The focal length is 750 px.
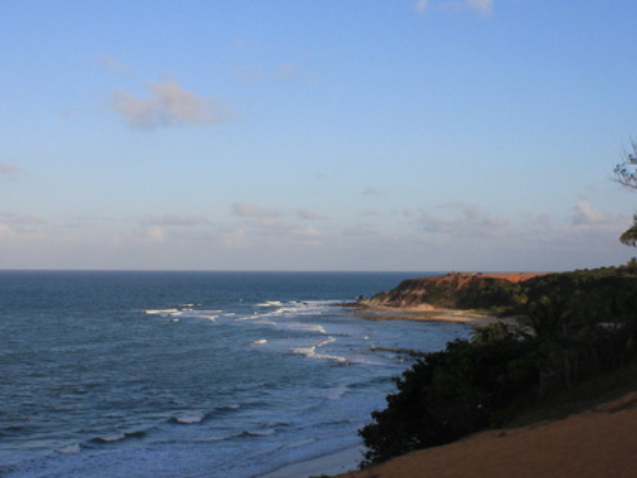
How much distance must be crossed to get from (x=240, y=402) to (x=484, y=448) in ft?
71.5

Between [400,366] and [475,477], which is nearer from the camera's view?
[475,477]

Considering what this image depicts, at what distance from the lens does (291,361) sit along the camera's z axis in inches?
1891

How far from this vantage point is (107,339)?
61.9 meters

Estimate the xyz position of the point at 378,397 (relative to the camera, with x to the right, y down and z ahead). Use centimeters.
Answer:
(292, 775, 3621)

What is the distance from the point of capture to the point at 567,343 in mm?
22240

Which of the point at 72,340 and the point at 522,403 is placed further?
the point at 72,340

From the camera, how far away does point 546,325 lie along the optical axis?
25878 millimetres

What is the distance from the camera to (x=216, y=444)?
88.7 feet

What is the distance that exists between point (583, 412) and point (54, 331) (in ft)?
197

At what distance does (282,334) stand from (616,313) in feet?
139

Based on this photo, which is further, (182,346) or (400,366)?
(182,346)

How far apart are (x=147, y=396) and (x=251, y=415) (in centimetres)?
700

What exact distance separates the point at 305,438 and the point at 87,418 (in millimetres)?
9726

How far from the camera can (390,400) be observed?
2186 centimetres

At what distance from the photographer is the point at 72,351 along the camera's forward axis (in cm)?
5370

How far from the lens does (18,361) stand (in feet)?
156

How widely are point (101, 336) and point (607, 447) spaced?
57.8 metres

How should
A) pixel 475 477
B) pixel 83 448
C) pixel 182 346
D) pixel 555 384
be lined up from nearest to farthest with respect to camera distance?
1. pixel 475 477
2. pixel 555 384
3. pixel 83 448
4. pixel 182 346

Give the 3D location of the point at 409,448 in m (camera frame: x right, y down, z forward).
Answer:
(2.52, 5.79, 20.49)

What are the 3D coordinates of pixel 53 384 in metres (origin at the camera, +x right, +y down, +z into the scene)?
(-13.99, 7.69, 39.36)

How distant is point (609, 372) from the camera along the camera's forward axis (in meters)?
20.4

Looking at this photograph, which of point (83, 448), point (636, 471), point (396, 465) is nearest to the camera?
point (636, 471)
